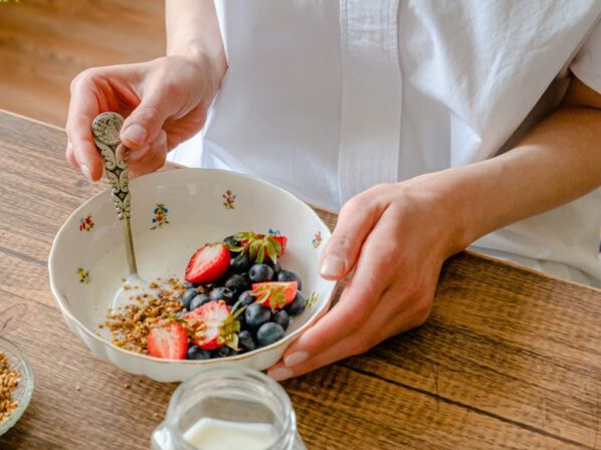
What would you say the width of the strawberry with green stem at (214, 325) is? Answer in centimeters. That'd be about 3cm.
Set the gripper width for the ceramic bowl at (171, 248): how wide is it? Answer in centimeters. The ceramic bowl at (171, 248): about 20cm.
